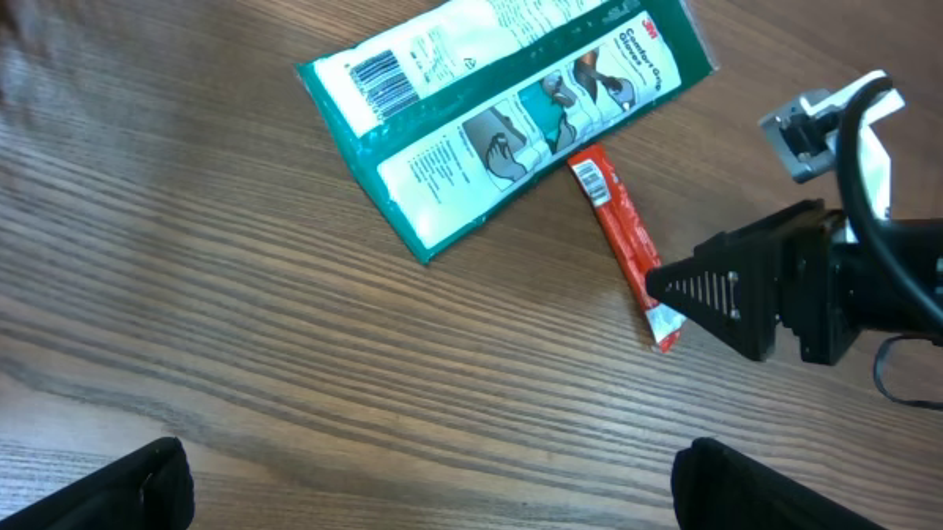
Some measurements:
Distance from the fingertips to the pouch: 286 millimeters.
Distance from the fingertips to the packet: 302 millimeters.
